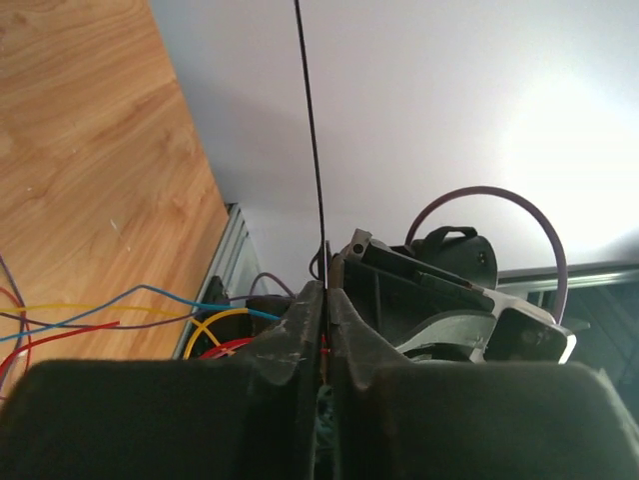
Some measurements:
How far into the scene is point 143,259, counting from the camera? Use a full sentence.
Point 143,259 lies at roughly 458 millimeters from the camera.
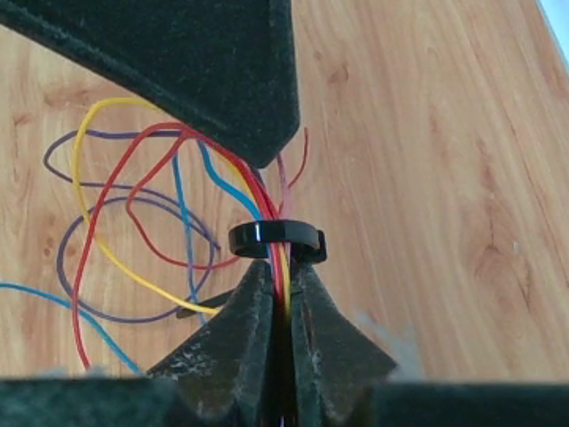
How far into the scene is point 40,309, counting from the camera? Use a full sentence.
Point 40,309 lies at roughly 290 millimeters from the camera.
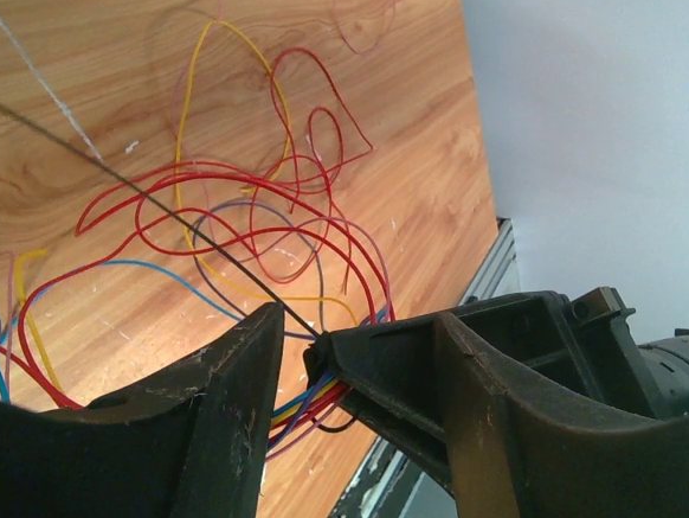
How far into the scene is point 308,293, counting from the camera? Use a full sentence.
Point 308,293 lies at roughly 386 millimeters from the camera.
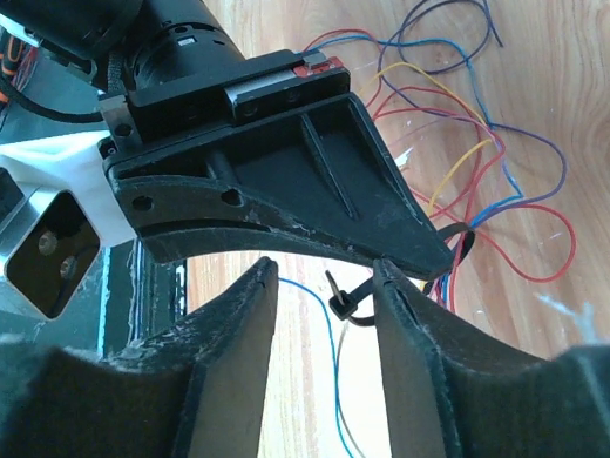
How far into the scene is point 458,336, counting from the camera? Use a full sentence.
Point 458,336 lies at roughly 85 millimeters from the camera.
